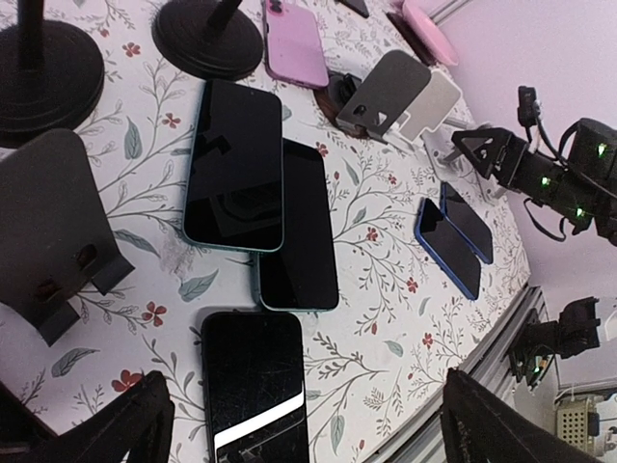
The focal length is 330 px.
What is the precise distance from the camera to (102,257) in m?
0.157

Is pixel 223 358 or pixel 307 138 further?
pixel 307 138

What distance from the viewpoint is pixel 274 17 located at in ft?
1.071

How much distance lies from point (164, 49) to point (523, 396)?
2.315 ft

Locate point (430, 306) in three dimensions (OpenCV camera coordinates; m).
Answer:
(0.139, 0.088, 0.340)

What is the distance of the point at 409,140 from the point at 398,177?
53mm

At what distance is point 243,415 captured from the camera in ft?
0.595

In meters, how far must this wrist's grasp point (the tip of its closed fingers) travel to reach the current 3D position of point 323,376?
0.154

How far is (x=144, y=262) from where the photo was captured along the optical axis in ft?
0.606

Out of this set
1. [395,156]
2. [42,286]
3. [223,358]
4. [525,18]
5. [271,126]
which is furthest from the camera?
[525,18]

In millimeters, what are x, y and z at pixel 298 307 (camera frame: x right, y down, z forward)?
(-5, 57, 228)

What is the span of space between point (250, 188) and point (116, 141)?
102 millimetres

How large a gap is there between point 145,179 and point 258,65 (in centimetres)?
17.3

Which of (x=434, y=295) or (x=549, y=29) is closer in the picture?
(x=434, y=295)

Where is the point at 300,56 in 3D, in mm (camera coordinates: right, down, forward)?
(-6, -184, 322)

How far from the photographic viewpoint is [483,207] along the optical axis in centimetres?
52.8

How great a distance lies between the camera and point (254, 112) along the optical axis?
25.6cm

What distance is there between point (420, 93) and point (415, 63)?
0.240ft

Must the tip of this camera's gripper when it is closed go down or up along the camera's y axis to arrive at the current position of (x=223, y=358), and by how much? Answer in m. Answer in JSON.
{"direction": "down", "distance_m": 0.029}

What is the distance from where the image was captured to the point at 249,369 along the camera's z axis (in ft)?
0.636

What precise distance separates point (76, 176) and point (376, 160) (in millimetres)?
309

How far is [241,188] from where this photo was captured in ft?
0.746

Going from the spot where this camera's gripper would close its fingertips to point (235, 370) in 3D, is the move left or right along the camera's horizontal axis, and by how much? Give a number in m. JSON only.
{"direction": "left", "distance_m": 0.044}

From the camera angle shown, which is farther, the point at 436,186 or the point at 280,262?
the point at 436,186

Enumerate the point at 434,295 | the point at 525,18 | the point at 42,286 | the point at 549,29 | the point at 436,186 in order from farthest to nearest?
the point at 525,18, the point at 549,29, the point at 436,186, the point at 434,295, the point at 42,286

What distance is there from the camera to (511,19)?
57.7 centimetres

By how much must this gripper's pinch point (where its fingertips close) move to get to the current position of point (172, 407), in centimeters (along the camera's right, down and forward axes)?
(-4.6, 1.0, 0.1)
